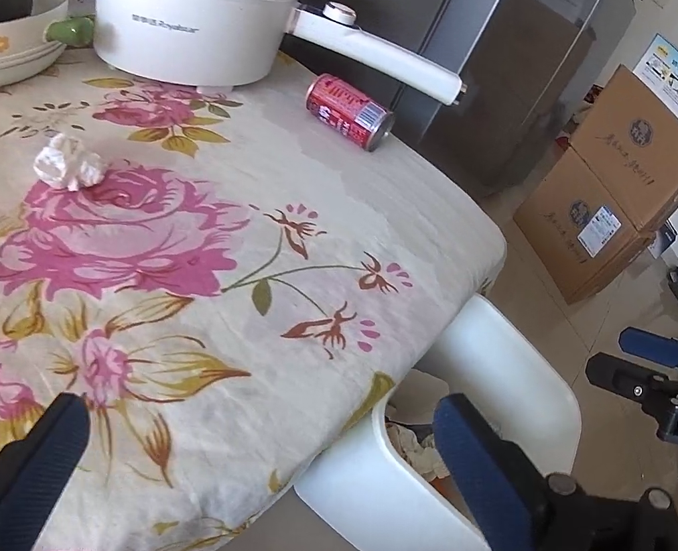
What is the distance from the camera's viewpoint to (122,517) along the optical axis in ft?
0.470

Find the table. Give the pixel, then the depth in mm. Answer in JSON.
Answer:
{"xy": [158, 276], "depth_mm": 230}

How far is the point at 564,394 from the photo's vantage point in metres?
0.410

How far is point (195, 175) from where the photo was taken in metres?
0.299

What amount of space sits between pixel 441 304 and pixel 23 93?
0.424 m

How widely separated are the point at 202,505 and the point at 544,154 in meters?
1.487

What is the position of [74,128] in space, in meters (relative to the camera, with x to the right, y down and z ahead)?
(-0.217, -0.127, 0.278)

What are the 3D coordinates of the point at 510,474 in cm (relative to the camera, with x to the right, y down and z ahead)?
(3.9, 4.2, 7.6)

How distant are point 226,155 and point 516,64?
547 millimetres

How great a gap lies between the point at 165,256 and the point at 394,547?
1.268ft

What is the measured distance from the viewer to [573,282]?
104.1 centimetres

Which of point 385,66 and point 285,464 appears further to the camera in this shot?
point 385,66

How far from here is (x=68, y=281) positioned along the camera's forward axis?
7.93 inches

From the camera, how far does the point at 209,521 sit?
168mm

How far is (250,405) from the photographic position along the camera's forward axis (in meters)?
0.206

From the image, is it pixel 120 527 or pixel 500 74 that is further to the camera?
pixel 500 74

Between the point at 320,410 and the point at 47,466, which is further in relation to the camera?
the point at 320,410

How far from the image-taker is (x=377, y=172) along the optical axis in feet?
1.328
